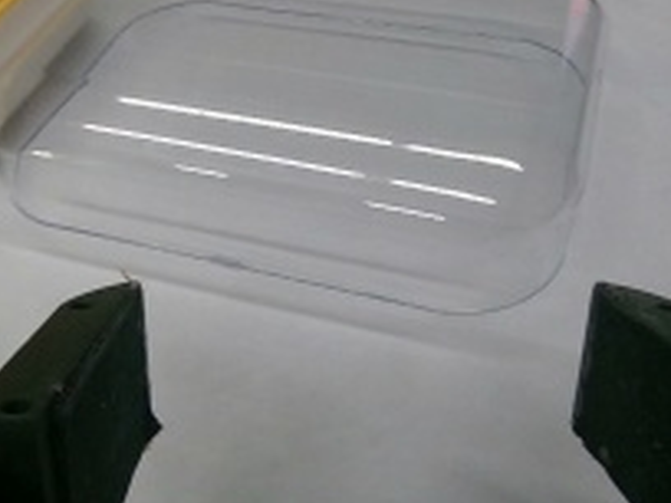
Q1. Depth of the spot at x=347, y=215 from the viewer?
A1. 6.2 inches

Q2. So how far away from us is the spot at x=21, y=215 in this picture?
A2. 6.4 inches

Q3. What's the camera's distance to the spot at x=435, y=356?
A3. 5.3 inches

Q4. How far do you reckon the spot at x=189, y=251 is from the spot at x=435, y=356?
A4. 2.3 inches

Q5. Pick the nearer of the spot at x=291, y=317 and the spot at x=235, y=103.
A5. the spot at x=291, y=317

Q6. Does the spot at x=195, y=376 lie beyond 7 inches of the camera?
A6. nope

